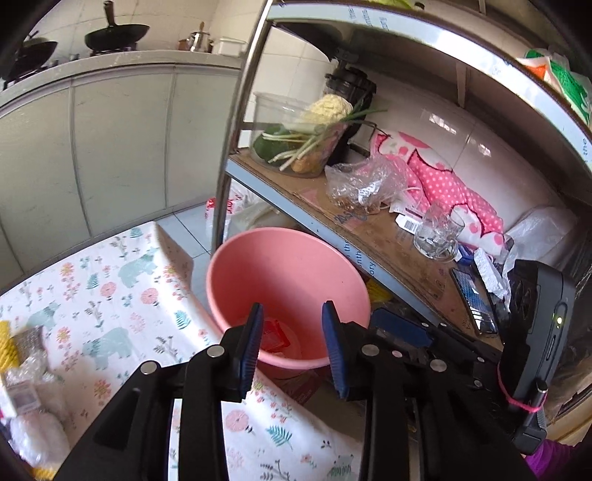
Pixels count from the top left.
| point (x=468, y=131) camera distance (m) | 0.438 |
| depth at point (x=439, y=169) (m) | 0.470 |
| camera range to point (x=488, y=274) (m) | 0.382 |
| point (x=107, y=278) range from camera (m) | 0.217 |
